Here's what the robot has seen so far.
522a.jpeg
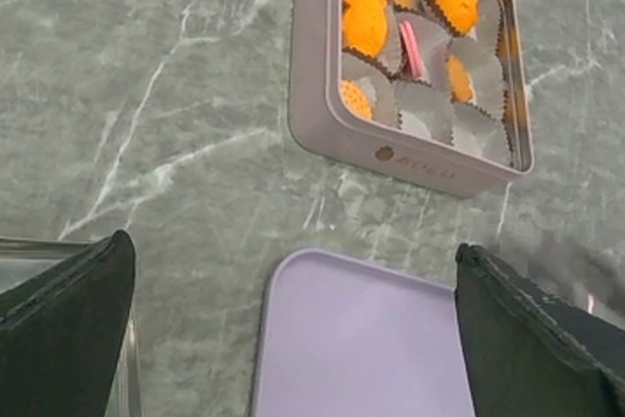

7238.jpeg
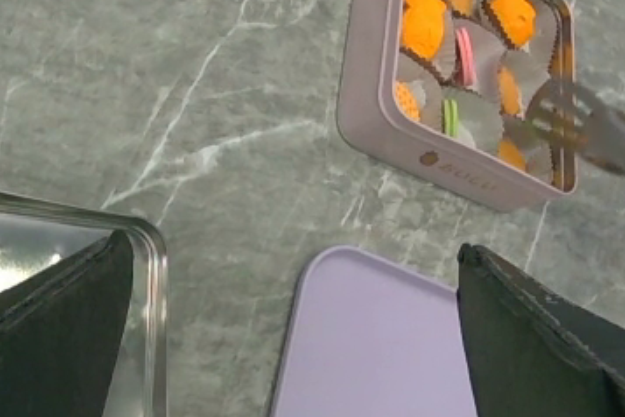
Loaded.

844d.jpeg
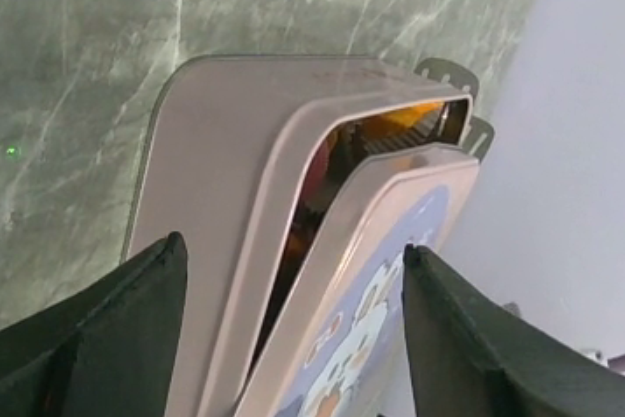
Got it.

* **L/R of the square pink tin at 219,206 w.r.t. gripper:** left
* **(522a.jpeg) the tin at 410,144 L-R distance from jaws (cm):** 6 right
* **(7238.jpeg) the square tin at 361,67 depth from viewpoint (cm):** 46
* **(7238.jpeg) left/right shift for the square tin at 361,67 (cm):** 3 right
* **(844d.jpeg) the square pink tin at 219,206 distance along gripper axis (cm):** 5
